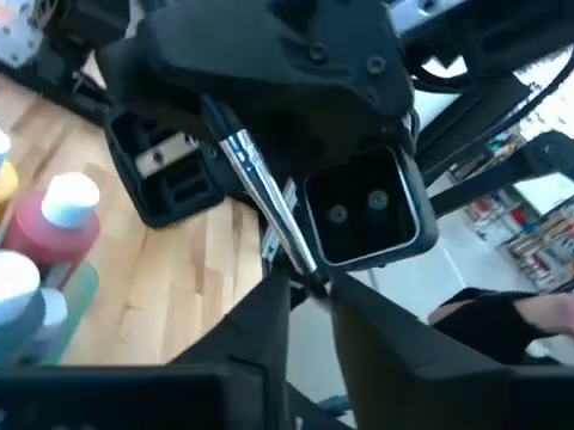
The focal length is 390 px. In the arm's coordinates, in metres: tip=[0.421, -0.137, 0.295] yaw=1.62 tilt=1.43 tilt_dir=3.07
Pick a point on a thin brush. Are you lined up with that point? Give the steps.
Thin brush: at (263, 196)
Going straight down, the gripper lands: below the picture
Gap right in the picture ≈ -0.025 m
Gap up in the picture ≈ 0.010 m
Picture right, in the arm's axes = (cos(yaw), sin(yaw)) = (cos(1.62), sin(1.62)) = (-0.049, 0.999)
Picture up, in the arm's axes = (-sin(yaw), cos(yaw)) = (-0.999, -0.049)
Move = gap right × picture right + gap up × picture up = -0.025 × (-0.049, 0.999) + 0.010 × (-0.999, -0.049) = (-0.009, -0.025) m
Target = tip + move = (0.421, -0.137) + (-0.009, -0.025) = (0.412, -0.162) m
Length of the move = √((-0.009)² + (-0.025)²) = 0.027 m
Lined up (within 0.02 m)? 0.027 ≥ 0.02, so no
